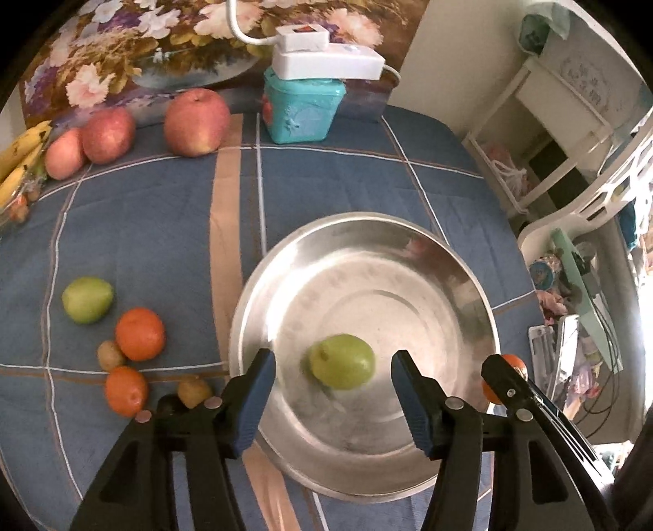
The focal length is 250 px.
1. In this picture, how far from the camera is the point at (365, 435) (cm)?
The camera is 17.6 cm from the point at (365, 435).
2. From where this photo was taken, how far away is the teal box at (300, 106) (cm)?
Its depth is about 21.4 cm.
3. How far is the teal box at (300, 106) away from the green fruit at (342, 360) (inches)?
9.8 in
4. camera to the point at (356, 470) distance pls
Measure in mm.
Estimated at 154 mm.
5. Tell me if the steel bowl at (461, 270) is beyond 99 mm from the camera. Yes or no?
yes
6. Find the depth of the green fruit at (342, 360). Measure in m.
Its depth is about 0.162 m.
